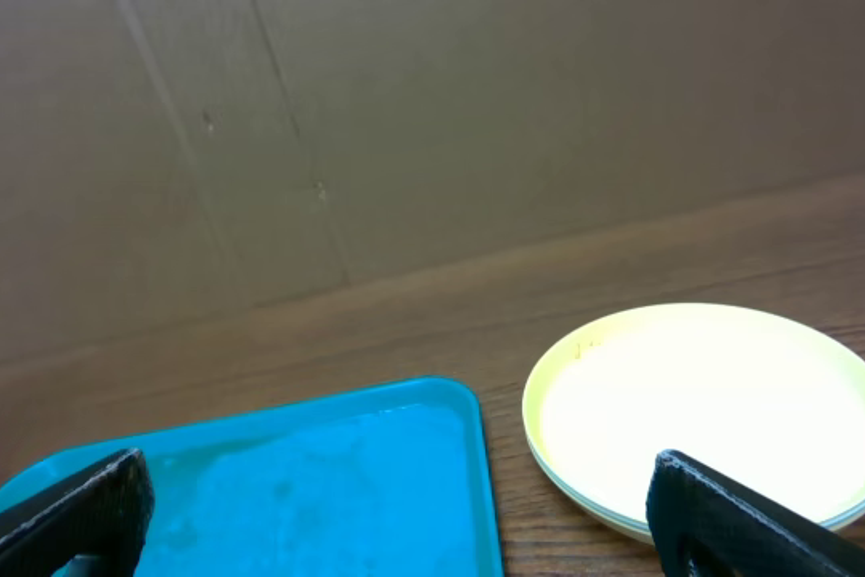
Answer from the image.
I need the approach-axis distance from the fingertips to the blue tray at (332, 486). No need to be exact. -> The blue tray at (332, 486) lies ahead of the gripper tips, along the gripper axis, by 19 centimetres.
